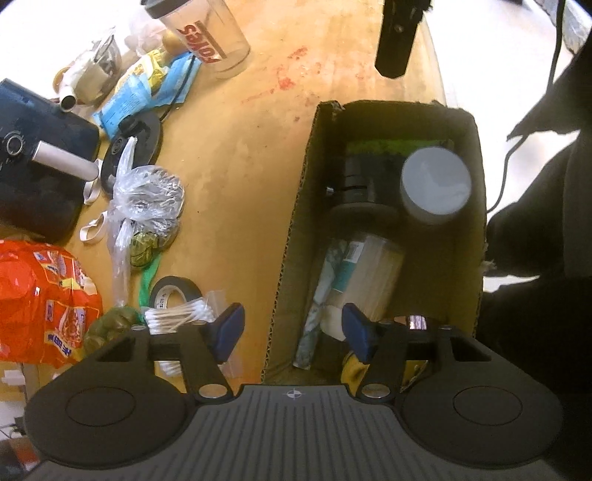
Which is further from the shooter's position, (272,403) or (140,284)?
(140,284)

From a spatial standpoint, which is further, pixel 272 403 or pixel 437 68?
pixel 437 68

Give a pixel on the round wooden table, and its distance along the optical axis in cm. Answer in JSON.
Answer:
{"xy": [236, 207], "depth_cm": 29.8}

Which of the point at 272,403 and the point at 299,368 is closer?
the point at 272,403

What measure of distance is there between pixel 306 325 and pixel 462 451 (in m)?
0.201

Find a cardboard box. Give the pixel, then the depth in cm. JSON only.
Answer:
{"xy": [296, 229], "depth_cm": 19.3}

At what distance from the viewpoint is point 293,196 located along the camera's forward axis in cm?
27.9

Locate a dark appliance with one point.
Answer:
(32,165)

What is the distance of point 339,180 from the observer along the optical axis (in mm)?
202

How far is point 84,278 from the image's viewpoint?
34.1cm

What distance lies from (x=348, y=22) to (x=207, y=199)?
1.115 ft

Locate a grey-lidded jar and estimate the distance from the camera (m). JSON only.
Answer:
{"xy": [437, 184], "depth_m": 0.170}

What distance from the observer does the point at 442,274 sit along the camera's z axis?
0.706 ft

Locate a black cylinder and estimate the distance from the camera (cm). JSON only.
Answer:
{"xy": [360, 181], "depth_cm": 19.3}

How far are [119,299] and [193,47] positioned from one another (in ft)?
1.140

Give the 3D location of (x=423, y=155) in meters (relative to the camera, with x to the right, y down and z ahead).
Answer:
(0.095, -0.066, 0.177)

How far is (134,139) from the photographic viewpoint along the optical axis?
331mm

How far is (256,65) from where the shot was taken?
33.8 centimetres

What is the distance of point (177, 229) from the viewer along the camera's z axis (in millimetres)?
314

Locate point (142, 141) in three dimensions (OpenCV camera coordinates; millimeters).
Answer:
(-229, -161, 351)

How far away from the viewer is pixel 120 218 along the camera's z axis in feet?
0.971

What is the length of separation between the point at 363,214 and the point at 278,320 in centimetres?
9.7
